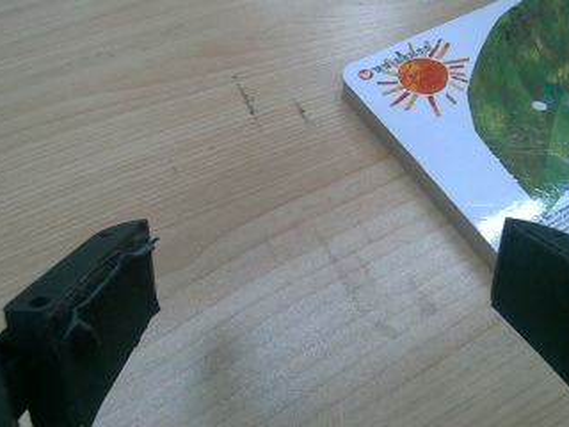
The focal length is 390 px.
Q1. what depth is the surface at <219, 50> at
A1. 20.7 centimeters

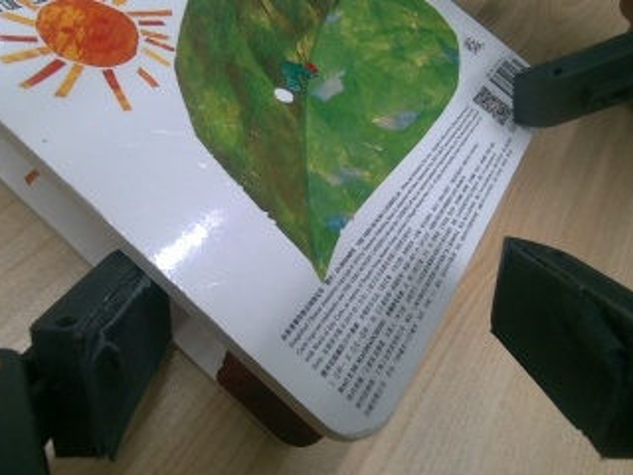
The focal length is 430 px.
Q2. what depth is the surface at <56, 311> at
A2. 6.1 centimeters

